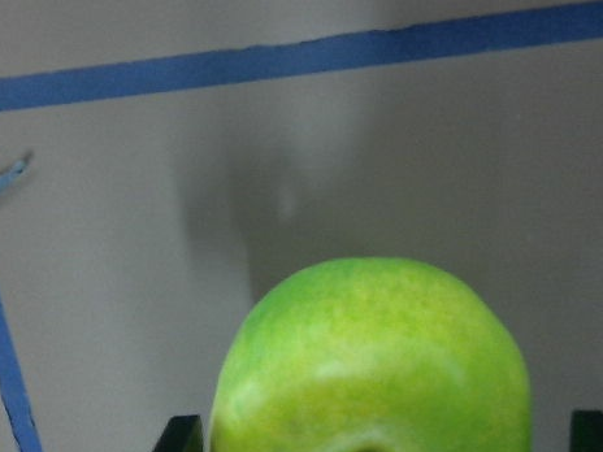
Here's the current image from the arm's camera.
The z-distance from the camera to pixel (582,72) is 6 inches.
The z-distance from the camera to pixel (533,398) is 8 inches.
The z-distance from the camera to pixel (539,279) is 7 inches.
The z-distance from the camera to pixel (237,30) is 7 inches.
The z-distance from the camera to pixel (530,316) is 7 inches.
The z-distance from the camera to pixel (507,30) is 6 inches.
